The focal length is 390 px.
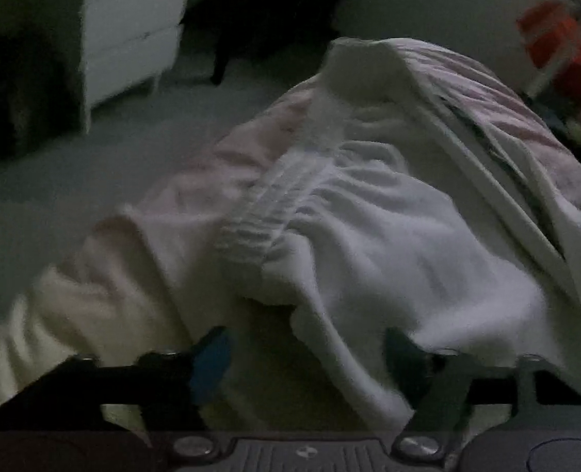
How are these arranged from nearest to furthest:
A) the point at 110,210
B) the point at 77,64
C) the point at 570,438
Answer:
the point at 570,438 < the point at 77,64 < the point at 110,210

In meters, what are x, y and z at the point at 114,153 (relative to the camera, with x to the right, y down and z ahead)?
(-0.562, -0.261, 1.108)

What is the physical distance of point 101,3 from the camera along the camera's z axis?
733mm

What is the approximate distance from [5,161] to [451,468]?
132.0 centimetres

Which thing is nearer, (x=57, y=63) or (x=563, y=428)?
(x=563, y=428)

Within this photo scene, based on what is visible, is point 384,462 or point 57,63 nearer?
point 384,462

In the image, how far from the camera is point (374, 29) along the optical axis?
1623mm

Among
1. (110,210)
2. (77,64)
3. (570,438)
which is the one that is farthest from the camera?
(110,210)

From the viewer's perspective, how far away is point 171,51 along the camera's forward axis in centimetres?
110.4

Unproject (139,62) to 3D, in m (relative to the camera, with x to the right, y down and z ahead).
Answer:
(-0.465, -0.528, 1.018)

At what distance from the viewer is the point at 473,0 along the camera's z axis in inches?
51.05

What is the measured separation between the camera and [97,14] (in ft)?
2.464

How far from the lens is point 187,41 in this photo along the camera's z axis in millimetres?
1590

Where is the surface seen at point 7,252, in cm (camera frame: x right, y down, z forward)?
(-75.7, 4.0, 81.6)

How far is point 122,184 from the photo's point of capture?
3.458ft

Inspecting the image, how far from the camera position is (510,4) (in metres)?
1.215

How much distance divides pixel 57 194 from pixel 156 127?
1.410 ft

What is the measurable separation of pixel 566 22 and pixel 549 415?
1364 millimetres

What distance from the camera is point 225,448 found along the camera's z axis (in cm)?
5.8

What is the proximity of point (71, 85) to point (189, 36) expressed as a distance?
876 mm

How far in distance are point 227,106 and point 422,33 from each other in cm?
94.7

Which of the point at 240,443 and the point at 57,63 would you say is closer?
the point at 240,443

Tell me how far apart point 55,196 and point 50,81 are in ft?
1.161
